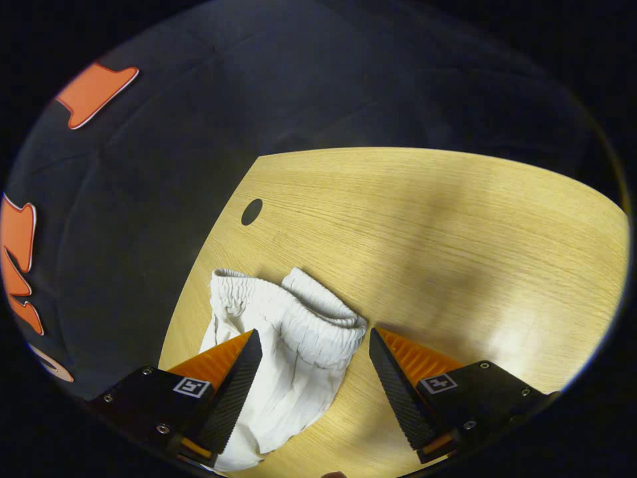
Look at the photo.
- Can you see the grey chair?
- no
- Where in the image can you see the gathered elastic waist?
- (315, 318)
